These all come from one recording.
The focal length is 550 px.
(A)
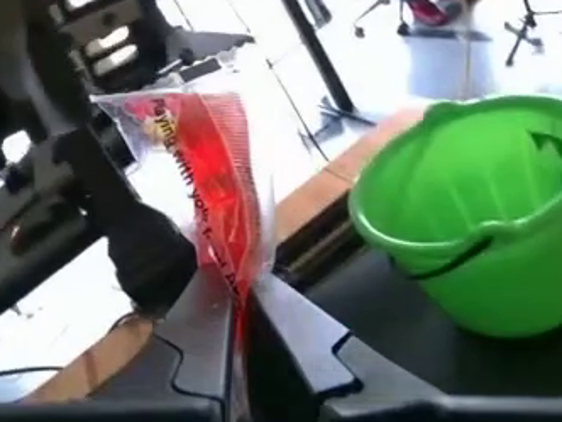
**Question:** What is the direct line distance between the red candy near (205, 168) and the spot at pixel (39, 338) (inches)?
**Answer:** around 109.8 inches

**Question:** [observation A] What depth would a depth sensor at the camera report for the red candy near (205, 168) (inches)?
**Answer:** around 3.9 inches

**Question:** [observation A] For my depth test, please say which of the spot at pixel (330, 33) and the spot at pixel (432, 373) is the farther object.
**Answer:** the spot at pixel (330, 33)

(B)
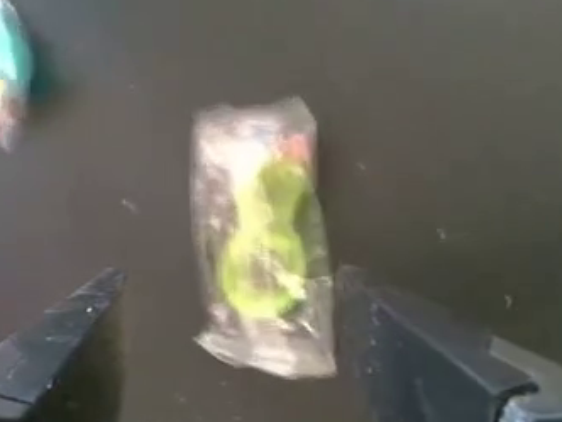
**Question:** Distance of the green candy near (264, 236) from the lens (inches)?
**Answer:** around 6.1 inches

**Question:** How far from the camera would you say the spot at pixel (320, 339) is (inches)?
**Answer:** around 6.0 inches

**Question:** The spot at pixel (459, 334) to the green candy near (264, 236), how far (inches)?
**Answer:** around 3.1 inches

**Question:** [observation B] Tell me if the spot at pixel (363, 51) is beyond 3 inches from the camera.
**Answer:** yes

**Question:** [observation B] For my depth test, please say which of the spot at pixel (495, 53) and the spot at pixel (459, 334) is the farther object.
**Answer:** the spot at pixel (495, 53)

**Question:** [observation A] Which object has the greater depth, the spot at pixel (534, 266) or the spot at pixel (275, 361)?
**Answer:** the spot at pixel (534, 266)

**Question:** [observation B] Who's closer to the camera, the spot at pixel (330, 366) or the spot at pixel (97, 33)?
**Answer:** the spot at pixel (330, 366)

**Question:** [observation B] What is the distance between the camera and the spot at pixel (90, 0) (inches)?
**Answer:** around 7.1 inches

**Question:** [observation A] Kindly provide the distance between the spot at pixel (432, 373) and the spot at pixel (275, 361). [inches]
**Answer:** around 16.2 inches

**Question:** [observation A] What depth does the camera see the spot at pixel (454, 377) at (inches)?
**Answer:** around 17.6 inches

